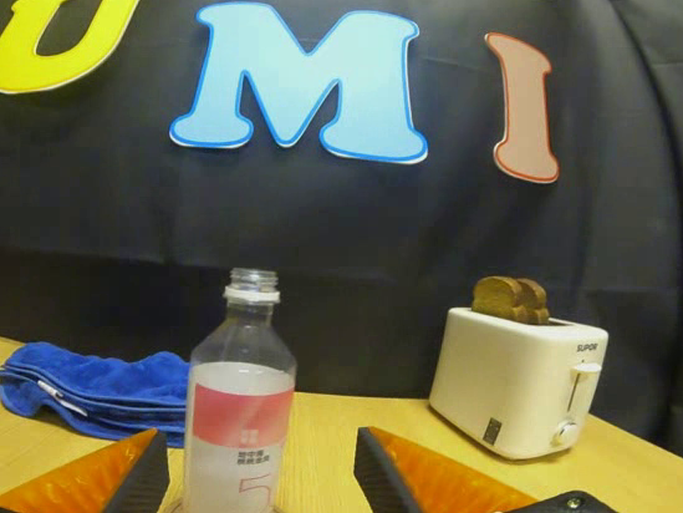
* **camera-to-point at column 34, row 306 distance (centimetres):** 47
* **camera-to-point at column 539, row 493 distance (centimetres):** 29
* **camera-to-point at column 6, row 213 distance (centimetres):** 46
* **camera-to-point at column 29, row 268 distance (centimetres):** 47
